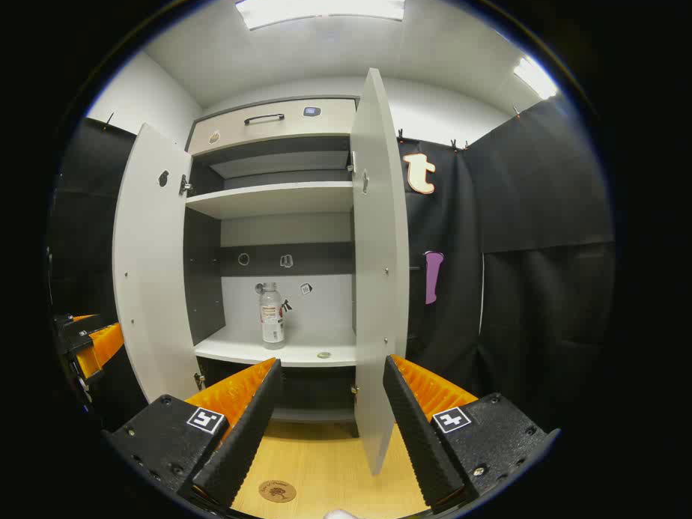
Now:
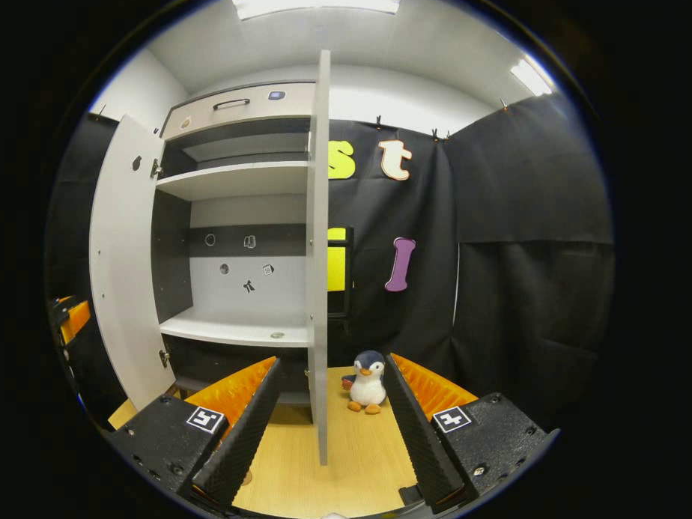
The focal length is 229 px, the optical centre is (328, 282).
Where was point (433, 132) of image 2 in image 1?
[452, 143]
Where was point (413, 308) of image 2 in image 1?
[442, 319]
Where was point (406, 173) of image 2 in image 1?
[431, 186]
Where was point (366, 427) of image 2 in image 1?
hidden
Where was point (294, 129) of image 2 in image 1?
[332, 147]
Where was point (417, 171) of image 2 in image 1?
[441, 184]
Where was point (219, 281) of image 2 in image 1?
[254, 301]
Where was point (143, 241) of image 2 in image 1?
[174, 261]
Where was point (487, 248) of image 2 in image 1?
[509, 256]
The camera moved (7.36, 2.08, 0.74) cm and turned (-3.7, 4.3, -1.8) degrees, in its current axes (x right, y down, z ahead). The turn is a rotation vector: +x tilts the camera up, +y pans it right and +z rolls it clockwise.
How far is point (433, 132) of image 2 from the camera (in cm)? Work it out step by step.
Same point in image 1: (452, 143)
Lens distortion: too large to triangulate
Estimated depth: about 93.3 cm
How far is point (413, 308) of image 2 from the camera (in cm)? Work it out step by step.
Same point in image 1: (442, 319)
Lens distortion: too large to triangulate
Estimated depth: about 110.7 cm
